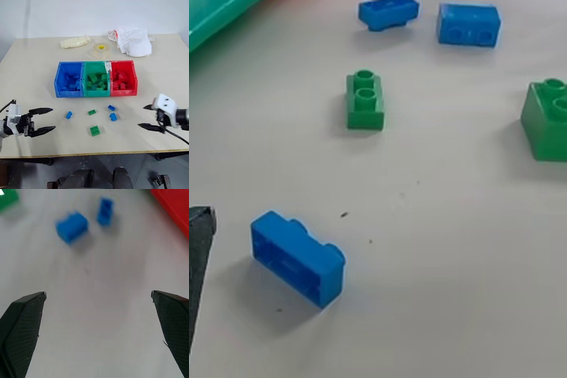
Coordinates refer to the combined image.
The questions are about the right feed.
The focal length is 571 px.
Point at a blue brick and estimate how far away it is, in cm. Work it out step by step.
Position in the image: (296, 257)
Edges: (253, 220), (343, 289)
Apparent size = sqrt((343 - 253)^2 + (289 - 220)^2) = 113 px
Actual size ≈ 3.4 cm
Depth = focal length * actual size / apparent size = 571 * 3.4 / 113 = 17.2 cm
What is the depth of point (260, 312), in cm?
16.8
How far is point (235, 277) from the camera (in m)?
0.177
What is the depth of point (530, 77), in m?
0.278
